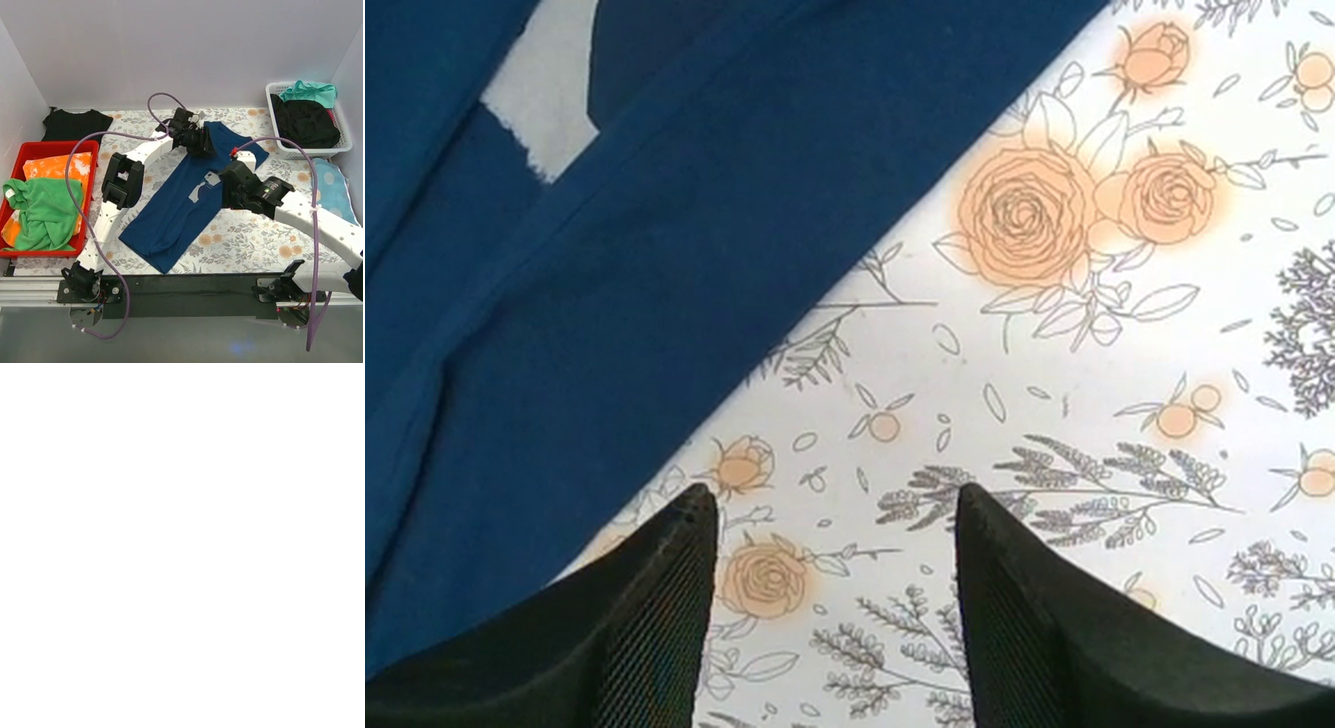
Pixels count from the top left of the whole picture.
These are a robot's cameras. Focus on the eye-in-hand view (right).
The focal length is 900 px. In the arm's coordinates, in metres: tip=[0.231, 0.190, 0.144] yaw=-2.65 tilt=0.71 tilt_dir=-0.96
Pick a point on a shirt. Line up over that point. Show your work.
Shirt: at (386, 200)
Going straight down, the gripper lands at: (882, 381)
Error right in the picture ≈ -0.153 m
Error up in the picture ≈ 0.056 m
Picture right, in the arm's axes = (cos(yaw), sin(yaw)) = (cos(-2.65), sin(-2.65)) = (-0.882, -0.472)
Picture up, in the arm's axes = (-sin(yaw), cos(yaw)) = (0.472, -0.882)
Move = error right × picture right + error up × picture up = -0.153 × (-0.882, -0.472) + 0.056 × (0.472, -0.882) = (0.161, 0.023) m
New position = tip + move = (0.231, 0.190) + (0.161, 0.023) = (0.392, 0.213) m
Distance to move = √(0.161² + 0.023²) = 0.163 m
Lined up before moving (within 0.02 m)? 0.163 ≥ 0.02, so no
